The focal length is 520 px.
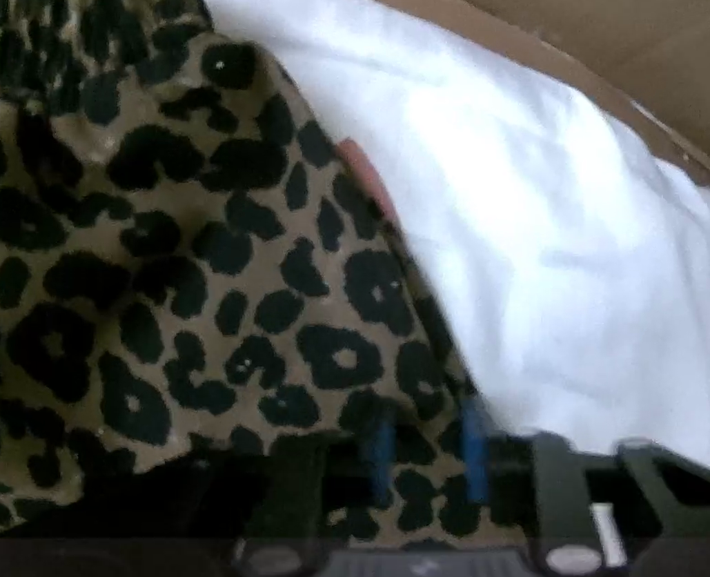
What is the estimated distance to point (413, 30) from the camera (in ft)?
0.57

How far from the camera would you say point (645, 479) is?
7.1 cm

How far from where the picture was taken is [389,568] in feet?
0.18

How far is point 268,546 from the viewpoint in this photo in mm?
61

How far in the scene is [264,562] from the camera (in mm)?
58

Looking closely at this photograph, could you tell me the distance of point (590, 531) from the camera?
2.34 inches

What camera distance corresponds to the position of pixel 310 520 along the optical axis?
6.8 cm

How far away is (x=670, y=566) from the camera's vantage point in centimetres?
4.6
